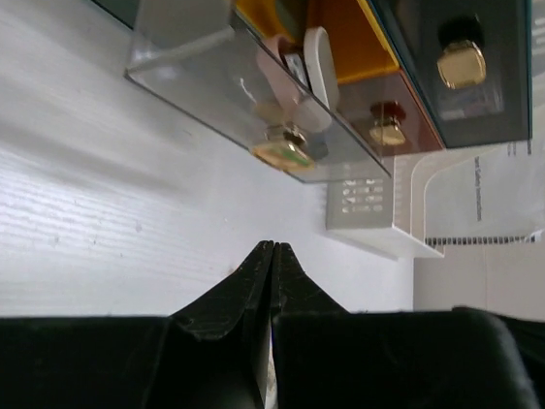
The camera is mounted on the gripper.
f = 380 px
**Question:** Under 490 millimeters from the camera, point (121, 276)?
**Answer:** yep

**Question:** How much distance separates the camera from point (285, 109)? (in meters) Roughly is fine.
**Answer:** The camera is 0.17 meters from point (285, 109).

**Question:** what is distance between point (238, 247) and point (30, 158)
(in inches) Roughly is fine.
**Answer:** Just about 7 inches.

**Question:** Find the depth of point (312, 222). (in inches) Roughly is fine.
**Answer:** 19 inches, roughly.

